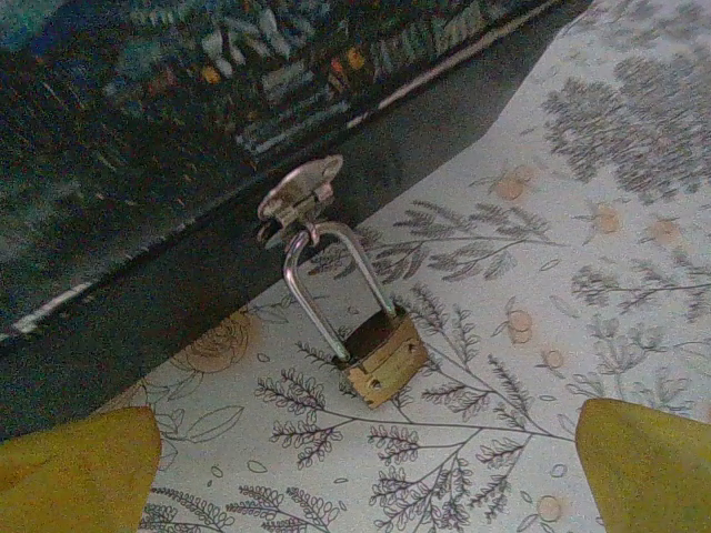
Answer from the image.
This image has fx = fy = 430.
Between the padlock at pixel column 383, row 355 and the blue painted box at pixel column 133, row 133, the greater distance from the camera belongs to the padlock.
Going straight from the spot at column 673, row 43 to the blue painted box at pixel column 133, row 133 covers 284 mm.
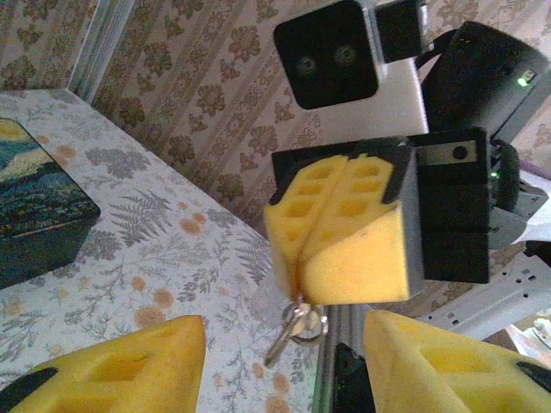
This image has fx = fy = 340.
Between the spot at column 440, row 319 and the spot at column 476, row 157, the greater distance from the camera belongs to the spot at column 440, row 319.
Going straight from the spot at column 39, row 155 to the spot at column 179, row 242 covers 238 mm.
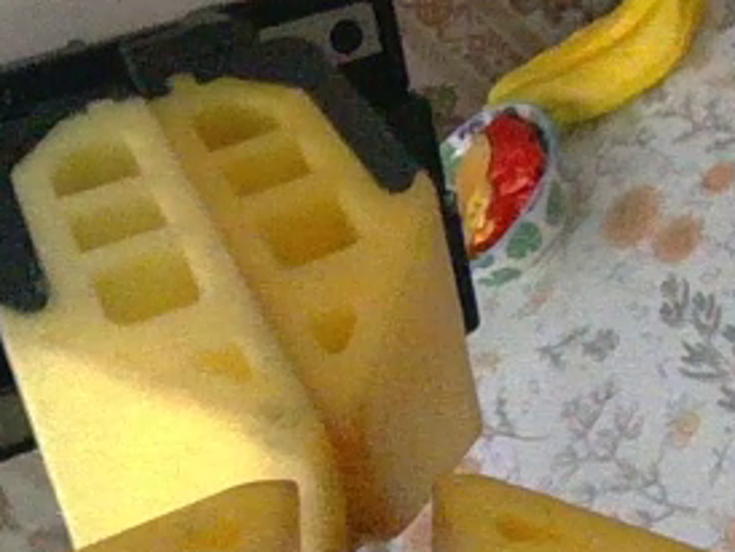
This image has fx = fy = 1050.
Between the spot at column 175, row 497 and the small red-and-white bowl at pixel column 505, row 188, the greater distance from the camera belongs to the small red-and-white bowl at pixel column 505, row 188.
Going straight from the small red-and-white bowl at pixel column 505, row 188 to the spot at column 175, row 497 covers 476 mm.
